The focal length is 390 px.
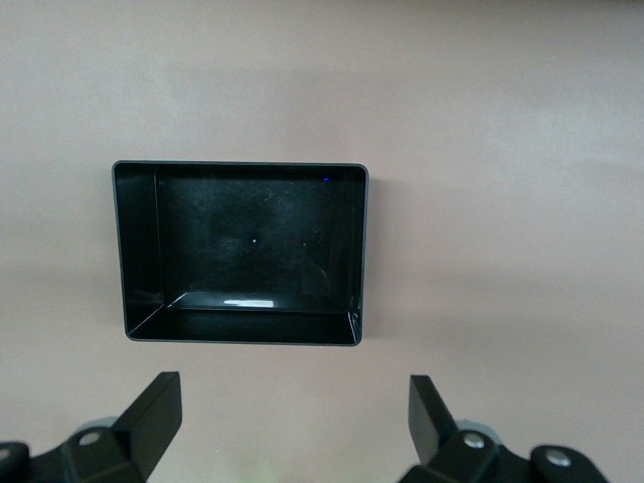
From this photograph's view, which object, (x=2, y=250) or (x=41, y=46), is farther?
(x=2, y=250)

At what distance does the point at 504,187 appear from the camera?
583 millimetres

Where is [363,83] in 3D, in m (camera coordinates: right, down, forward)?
(0.056, -0.230, 0.558)

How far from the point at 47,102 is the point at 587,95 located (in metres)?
0.788

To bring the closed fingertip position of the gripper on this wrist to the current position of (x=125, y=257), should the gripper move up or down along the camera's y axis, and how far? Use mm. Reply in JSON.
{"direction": "up", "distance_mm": 41}

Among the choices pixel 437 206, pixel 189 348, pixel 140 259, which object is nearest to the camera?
pixel 140 259

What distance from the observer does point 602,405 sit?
0.646 meters

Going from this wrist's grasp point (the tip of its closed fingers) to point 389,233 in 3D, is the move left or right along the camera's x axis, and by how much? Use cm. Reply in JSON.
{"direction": "right", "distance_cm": 11.1}

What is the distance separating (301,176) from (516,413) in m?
0.531

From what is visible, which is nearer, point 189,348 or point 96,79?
point 96,79

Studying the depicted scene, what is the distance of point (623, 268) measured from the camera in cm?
60.3

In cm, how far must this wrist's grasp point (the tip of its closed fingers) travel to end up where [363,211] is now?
34.8

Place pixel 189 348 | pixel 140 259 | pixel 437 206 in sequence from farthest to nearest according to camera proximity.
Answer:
pixel 189 348, pixel 437 206, pixel 140 259

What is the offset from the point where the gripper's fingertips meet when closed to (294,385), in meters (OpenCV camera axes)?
(-0.040, 0.178, 0.483)

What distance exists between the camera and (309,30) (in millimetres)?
547

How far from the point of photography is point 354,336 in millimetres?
538

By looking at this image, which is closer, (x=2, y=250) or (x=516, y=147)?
(x=516, y=147)

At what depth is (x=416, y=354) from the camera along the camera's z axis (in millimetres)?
633

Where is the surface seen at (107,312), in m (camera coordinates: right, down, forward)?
(-0.353, 0.113, 0.628)

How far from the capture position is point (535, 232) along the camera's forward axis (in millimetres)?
595

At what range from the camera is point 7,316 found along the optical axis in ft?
2.066

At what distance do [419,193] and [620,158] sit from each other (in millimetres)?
302

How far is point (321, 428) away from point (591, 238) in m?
0.530

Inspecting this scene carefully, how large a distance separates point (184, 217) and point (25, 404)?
1.426ft

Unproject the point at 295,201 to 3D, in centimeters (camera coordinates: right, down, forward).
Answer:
(-4.4, -6.2, 59.0)

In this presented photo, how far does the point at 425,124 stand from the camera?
1.863 ft

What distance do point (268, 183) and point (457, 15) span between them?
14.08 inches
